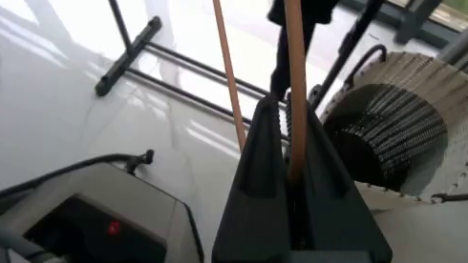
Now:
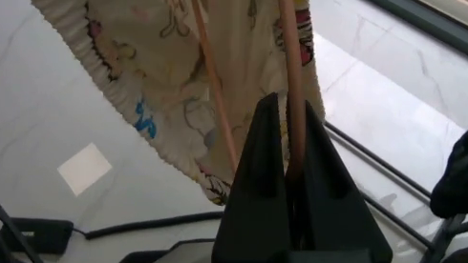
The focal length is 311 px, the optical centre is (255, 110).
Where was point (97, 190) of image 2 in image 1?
out of view
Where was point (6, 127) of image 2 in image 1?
out of view
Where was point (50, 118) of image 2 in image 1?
out of view
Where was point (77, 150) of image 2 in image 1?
out of view
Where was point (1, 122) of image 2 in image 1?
out of view
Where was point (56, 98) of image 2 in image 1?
out of view
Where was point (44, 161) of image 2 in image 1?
out of view
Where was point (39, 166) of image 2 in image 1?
out of view
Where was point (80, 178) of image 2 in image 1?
out of view
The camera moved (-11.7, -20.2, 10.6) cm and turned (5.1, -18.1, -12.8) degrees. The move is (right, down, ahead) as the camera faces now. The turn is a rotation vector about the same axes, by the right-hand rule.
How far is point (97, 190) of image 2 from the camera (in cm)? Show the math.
In image 1: out of view, so can't triangulate
Estimated depth ≈ 93.9 cm
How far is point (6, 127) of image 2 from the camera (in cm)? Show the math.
In image 1: out of view, so can't triangulate
Estimated depth ≈ 103.0 cm
